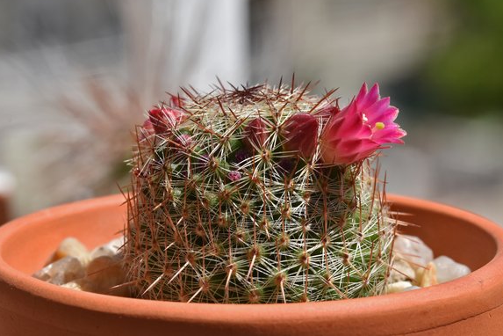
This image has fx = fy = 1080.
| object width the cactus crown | 5.9cm |
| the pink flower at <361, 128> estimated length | 1.9cm |
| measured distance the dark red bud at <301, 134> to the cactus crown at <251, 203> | 1.9cm |
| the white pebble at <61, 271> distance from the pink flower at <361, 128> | 9.2cm |
